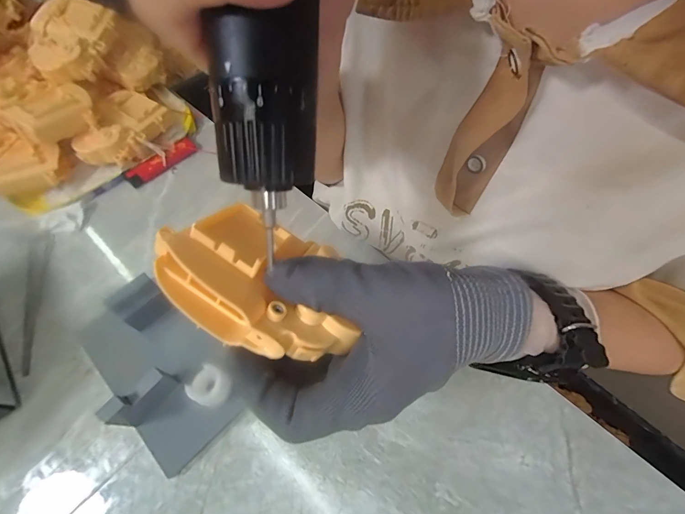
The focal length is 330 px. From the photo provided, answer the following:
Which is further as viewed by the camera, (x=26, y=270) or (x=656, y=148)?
(x=26, y=270)

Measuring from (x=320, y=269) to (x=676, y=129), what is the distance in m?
0.15

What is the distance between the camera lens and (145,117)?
0.34 m

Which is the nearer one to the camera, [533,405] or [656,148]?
[656,148]

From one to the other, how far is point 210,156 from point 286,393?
0.31m

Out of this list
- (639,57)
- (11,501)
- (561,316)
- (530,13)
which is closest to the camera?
(639,57)

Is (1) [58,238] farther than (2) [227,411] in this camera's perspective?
Yes

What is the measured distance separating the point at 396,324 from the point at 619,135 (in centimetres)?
12.4

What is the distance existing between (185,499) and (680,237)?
0.32m

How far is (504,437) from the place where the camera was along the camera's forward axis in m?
0.25

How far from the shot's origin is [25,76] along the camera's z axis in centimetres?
32.0

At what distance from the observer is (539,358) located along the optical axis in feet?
0.53

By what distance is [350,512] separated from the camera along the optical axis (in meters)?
0.22

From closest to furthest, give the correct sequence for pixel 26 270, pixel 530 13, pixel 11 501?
pixel 530 13 → pixel 11 501 → pixel 26 270

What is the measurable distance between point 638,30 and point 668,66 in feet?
0.06

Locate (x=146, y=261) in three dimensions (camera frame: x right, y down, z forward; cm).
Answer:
(-18.5, 0.4, 30.4)

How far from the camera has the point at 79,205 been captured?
0.31 metres

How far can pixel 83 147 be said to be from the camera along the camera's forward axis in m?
0.31

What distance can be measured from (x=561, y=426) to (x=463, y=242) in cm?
17.3

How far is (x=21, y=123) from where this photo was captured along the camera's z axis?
0.28 metres

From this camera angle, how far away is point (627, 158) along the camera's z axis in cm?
14.4

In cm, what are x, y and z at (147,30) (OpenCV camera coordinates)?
(-22.3, -25.7, 36.4)

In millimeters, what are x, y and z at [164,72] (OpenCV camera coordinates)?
(-212, -219, 380)
